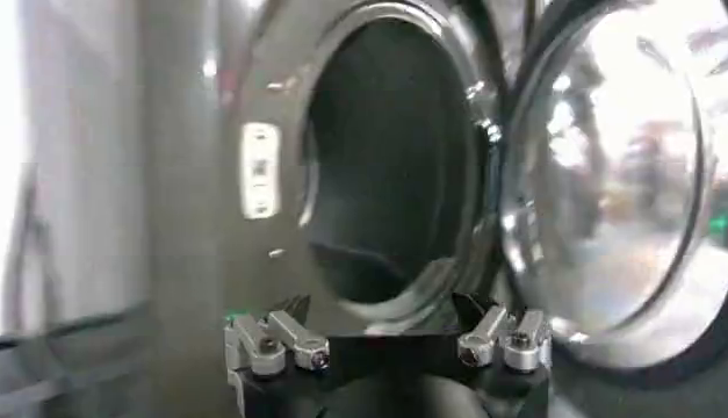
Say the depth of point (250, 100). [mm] 320 mm
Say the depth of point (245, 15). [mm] 298 mm
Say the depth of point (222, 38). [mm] 290 mm
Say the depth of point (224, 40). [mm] 292 mm
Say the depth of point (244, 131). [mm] 322 mm
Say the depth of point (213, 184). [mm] 316 mm
